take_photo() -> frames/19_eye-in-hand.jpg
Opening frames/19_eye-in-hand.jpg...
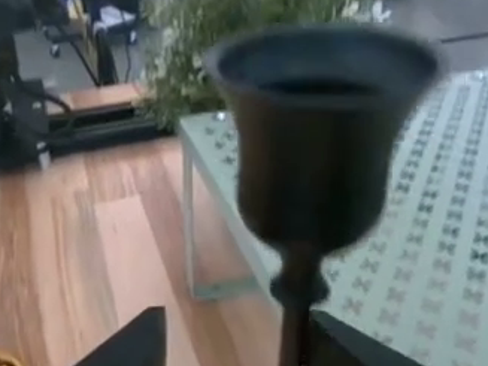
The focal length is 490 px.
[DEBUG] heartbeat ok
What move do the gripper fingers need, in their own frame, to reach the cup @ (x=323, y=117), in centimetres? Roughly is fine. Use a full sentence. The three-part move needed to put the fingertips on the cup @ (x=323, y=117) is 1 cm to the right, 5 cm up and 2 cm back.
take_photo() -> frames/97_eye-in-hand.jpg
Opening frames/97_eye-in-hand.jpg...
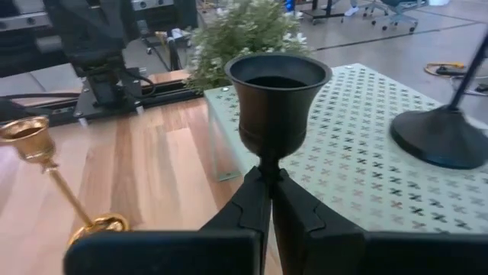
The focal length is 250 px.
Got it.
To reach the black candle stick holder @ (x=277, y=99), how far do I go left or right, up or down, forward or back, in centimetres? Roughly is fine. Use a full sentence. The displacement from the fingertips to the black candle stick holder @ (x=277, y=99) in the end-effector frame is 0 cm to the right, 4 cm up and 2 cm back.
